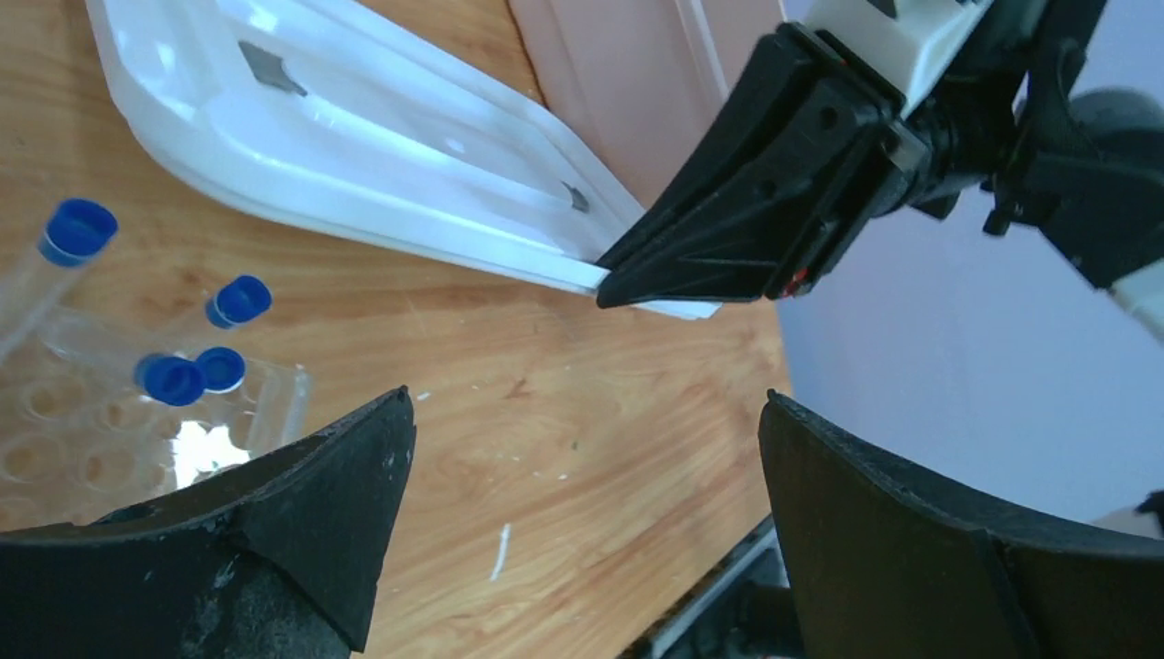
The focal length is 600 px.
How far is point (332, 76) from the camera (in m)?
0.258
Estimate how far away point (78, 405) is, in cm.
21.1
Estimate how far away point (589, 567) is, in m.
0.416
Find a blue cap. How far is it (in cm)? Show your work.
Location: (83, 223)
Opposite edges: (56, 264), (98, 203)
Apparent span = √((98 − 56)² + (264 − 203)²) = 74 px
True span ≈ 1.9 cm
Depth = focal length × true span / apparent span = 600 × 1.9 / 74 = 15.4 cm
